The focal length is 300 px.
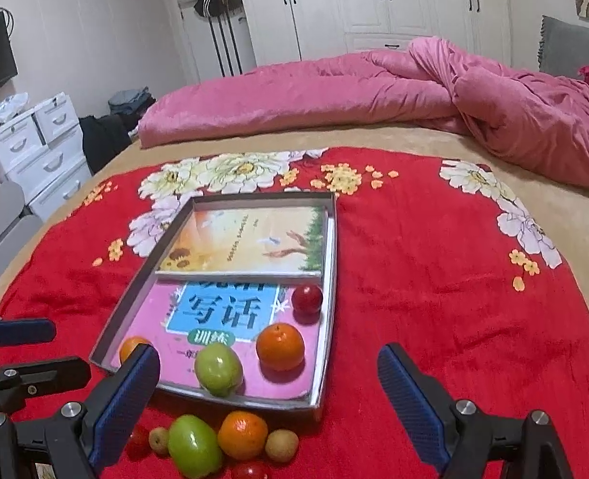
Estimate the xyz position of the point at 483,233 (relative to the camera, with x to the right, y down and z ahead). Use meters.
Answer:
(0.246, -0.012, 0.329)

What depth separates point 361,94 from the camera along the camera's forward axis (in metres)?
0.681

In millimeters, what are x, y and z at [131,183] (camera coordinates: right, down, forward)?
(-353, -130, 570)

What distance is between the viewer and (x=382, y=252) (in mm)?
338

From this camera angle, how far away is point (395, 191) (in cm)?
42.0

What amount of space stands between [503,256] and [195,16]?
3573 mm

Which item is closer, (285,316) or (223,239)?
(285,316)

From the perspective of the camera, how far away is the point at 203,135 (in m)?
0.762

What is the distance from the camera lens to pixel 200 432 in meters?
0.182

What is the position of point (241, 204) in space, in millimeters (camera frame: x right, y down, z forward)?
(-79, -54, 443)

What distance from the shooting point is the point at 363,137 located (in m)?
0.643

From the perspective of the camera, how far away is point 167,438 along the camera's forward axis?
187mm

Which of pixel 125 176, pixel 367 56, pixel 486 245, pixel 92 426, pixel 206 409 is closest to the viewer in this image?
pixel 92 426

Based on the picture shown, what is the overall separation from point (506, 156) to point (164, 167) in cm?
74.2

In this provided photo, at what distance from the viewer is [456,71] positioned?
1.892ft

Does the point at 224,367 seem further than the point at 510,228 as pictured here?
No

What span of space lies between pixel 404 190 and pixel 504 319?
0.243 m

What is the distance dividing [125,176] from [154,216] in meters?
0.242

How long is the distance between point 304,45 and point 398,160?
7.509 ft

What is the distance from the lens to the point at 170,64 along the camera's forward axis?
8.529 ft

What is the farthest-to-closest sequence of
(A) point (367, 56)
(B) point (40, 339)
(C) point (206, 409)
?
1. (A) point (367, 56)
2. (C) point (206, 409)
3. (B) point (40, 339)

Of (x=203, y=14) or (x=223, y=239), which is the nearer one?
(x=223, y=239)

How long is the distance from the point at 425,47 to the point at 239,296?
932mm
